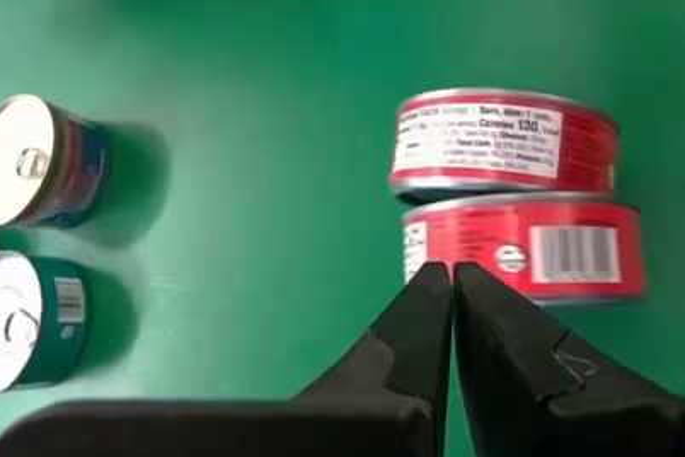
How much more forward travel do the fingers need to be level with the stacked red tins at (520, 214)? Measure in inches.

2.2

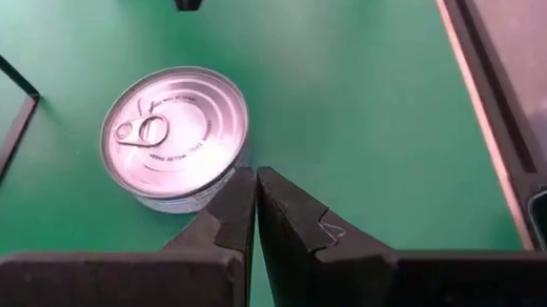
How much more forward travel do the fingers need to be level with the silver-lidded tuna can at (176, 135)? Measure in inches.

3.1

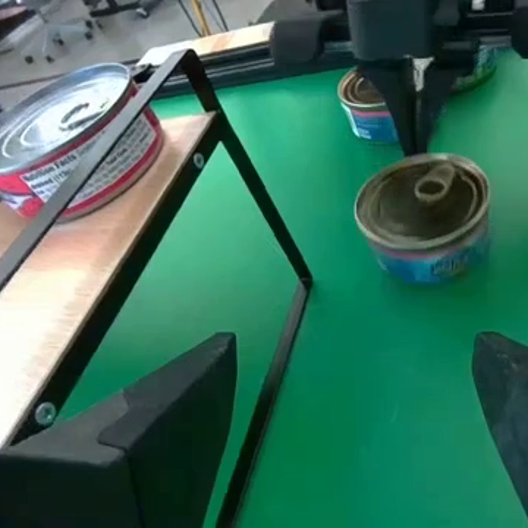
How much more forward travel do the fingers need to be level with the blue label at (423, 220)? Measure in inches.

8.1

